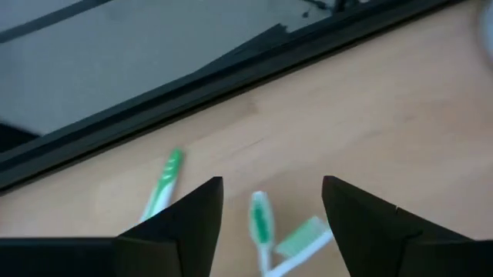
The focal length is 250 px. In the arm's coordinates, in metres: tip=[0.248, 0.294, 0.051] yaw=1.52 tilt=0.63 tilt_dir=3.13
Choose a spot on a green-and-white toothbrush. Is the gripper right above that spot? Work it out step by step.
Green-and-white toothbrush: pixel (260, 210)
Spot straight below the gripper: (266, 194)
Offset right in the picture ≈ -0.004 m
Offset up in the picture ≈ -0.011 m
Picture right, in the arm's axes = (cos(yaw), sin(yaw)) = (cos(1.52), sin(1.52)) = (0.051, 0.999)
Picture up, in the arm's axes = (-sin(yaw), cos(yaw)) = (-0.999, 0.051)
Move = offset right * picture right + offset up * picture up = -0.004 * (0.051, 0.999) + (-0.011) * (-0.999, 0.051) = (0.011, -0.005) m
Goal = tip + move = (0.248, 0.294) + (0.011, -0.005) = (0.259, 0.289) m
Distance to move = sqrt(0.011^2 + (-0.005)^2) = 0.012 m
Lined up (within 0.02 m)? 0.012 < 0.02, so yes
